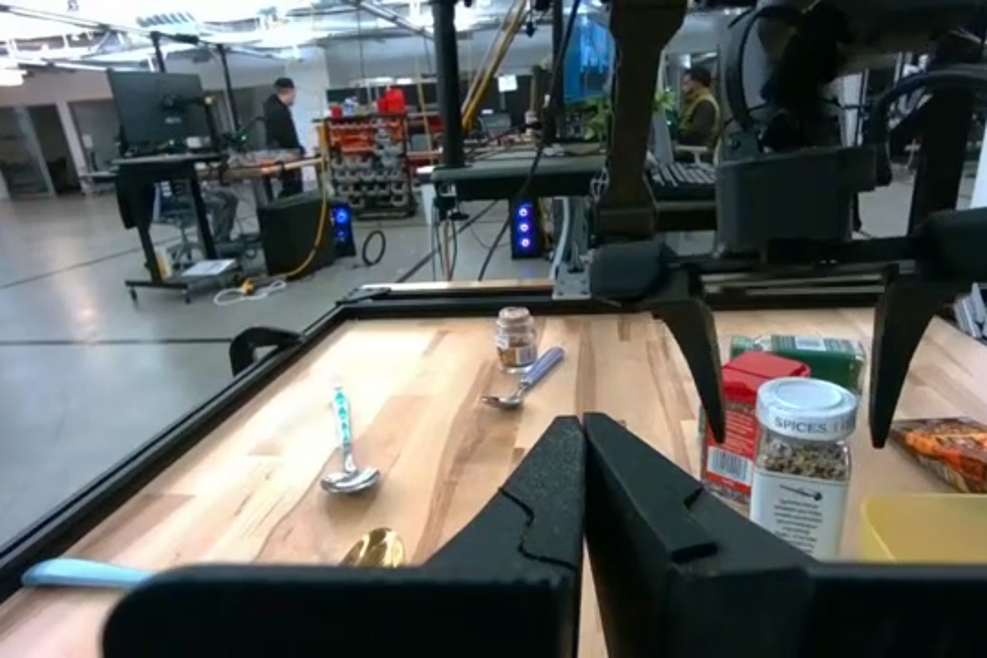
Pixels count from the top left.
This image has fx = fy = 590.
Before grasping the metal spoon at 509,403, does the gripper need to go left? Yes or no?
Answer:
Yes
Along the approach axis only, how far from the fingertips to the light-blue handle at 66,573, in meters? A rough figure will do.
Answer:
0.18 meters
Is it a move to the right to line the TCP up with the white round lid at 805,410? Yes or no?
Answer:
Yes
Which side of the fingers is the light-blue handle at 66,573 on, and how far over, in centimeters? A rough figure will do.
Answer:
Left: 28 centimeters
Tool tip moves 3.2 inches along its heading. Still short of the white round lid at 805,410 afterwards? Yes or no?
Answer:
Yes
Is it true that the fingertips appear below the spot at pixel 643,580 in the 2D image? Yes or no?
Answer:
No
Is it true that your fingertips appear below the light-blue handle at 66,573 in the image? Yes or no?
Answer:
No
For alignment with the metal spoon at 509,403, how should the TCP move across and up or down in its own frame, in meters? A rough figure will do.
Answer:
Left: 0.03 meters, down: 0.18 meters
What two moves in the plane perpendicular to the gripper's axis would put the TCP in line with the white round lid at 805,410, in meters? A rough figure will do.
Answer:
Right: 0.12 meters, down: 0.07 meters
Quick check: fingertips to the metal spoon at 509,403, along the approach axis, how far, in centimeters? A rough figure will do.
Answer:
37 centimeters
